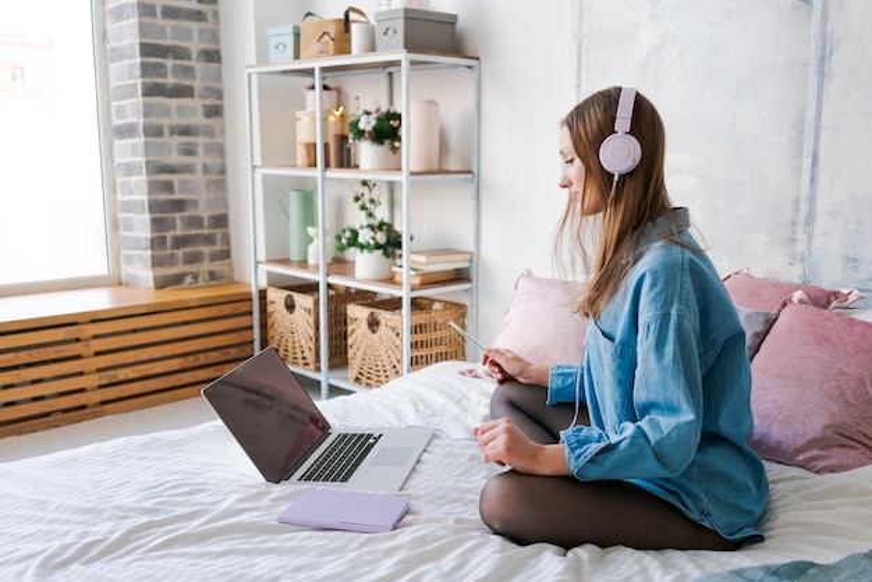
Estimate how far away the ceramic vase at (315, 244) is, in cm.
402.7
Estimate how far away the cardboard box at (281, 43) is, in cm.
387.9
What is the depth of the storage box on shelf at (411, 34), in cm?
337.3
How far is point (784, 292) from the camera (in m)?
2.287
